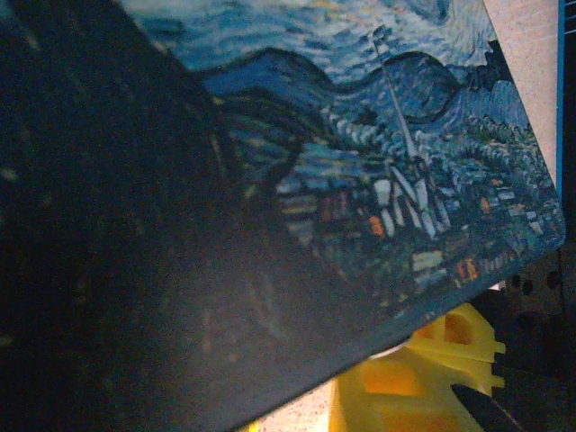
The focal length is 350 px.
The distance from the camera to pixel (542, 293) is 0.129 meters.
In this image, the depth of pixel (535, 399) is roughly 0.109 meters.
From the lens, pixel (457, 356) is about 0.121 meters away.
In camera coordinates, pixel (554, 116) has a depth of 0.464 meters.
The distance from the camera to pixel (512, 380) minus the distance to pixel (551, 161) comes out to -0.362 meters.
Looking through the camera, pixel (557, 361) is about 0.115 meters away.
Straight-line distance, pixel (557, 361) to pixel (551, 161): 0.467 meters.
